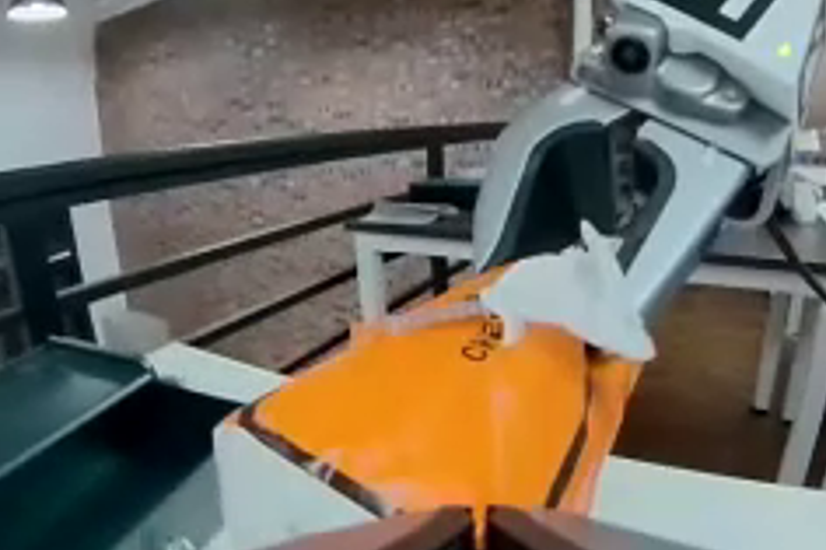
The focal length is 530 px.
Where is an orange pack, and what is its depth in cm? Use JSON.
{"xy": [418, 418], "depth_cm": 11.8}
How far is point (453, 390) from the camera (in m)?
0.124
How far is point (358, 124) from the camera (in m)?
3.922
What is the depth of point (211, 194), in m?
4.684
